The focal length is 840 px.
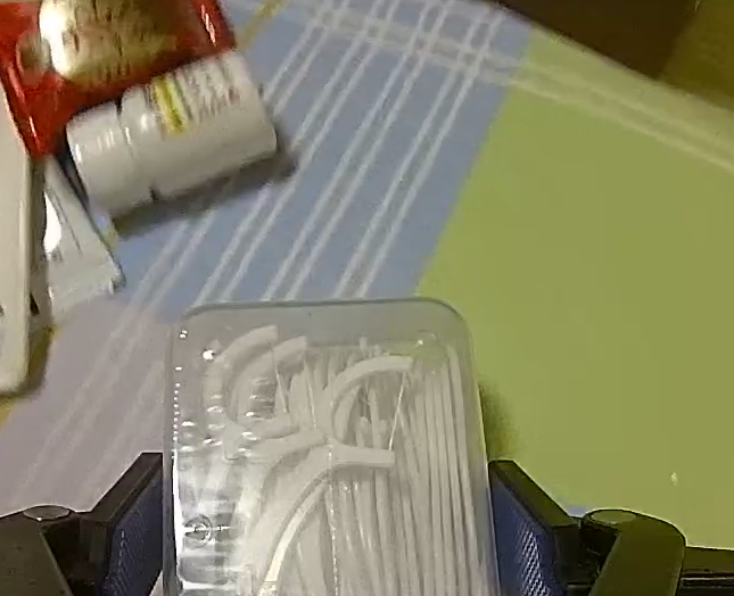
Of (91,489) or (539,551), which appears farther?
(91,489)

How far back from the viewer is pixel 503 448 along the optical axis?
18.1cm

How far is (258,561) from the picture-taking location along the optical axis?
0.352 ft

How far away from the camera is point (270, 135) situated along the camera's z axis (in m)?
0.20

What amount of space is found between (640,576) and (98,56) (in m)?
0.17

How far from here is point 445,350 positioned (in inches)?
4.82

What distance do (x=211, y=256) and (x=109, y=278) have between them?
25 millimetres

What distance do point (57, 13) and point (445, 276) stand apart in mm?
114

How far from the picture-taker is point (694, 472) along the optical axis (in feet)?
0.57

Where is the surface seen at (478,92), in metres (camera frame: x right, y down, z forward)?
(0.029, -0.053, 0.219)

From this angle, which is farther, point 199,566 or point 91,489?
point 91,489

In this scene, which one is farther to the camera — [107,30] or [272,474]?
[107,30]

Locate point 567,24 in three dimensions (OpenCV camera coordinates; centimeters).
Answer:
(5.4, -7.3, 22.0)

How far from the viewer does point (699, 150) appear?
210 millimetres

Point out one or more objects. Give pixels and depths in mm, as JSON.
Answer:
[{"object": "red snack packet", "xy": [105, 34], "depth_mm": 194}, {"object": "small white pill bottle", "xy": [173, 142], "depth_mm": 190}]

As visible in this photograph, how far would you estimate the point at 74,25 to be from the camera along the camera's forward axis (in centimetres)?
19.3

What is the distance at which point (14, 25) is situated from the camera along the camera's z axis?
19.4cm

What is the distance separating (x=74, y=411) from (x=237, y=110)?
77 millimetres
